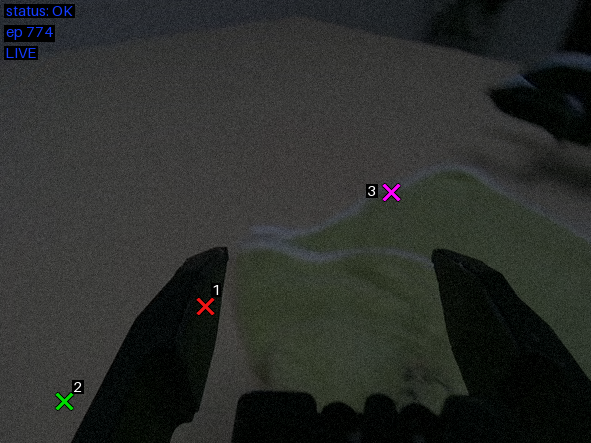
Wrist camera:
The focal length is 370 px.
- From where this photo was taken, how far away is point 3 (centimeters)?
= 35.3
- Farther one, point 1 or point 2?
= point 2
